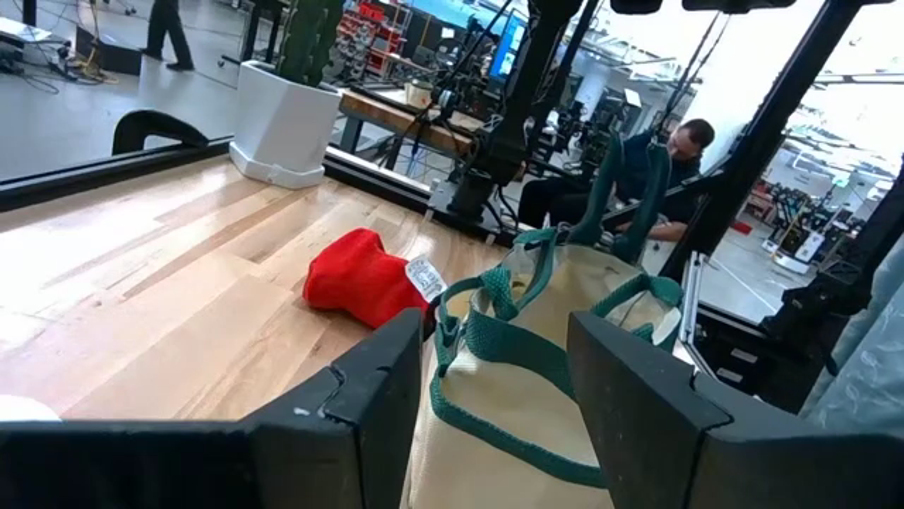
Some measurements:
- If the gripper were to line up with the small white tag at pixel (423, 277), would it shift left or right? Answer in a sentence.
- The lateral correction needed for the small white tag at pixel (423, 277) is to the left.
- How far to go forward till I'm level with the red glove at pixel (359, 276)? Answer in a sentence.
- The approach-axis offset between the TCP and the red glove at pixel (359, 276) is 27.2 cm.
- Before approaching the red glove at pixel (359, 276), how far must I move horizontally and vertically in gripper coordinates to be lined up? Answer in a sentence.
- To line the gripper up with the red glove at pixel (359, 276) in its own frame, it should move 9.4 cm to the left and 9.5 cm down.
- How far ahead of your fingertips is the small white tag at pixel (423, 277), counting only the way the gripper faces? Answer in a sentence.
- The forward distance from the fingertips along the approach axis to the small white tag at pixel (423, 277) is 26.3 cm.
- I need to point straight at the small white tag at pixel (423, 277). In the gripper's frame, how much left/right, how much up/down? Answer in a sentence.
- The alignment correction needed for the small white tag at pixel (423, 277) in the gripper frame is 3.8 cm to the left and 9.3 cm down.
